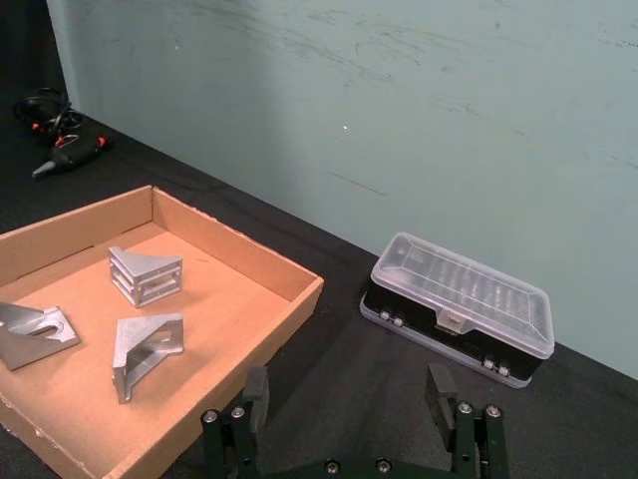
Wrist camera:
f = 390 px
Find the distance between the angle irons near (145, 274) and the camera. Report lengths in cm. Somewhere near 29.6 centimetres.
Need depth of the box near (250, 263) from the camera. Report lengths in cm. Approximately 35.9 centimetres.
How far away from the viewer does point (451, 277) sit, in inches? The camera is 14.0 inches from point (451, 277).
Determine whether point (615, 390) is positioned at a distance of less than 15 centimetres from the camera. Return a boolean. false
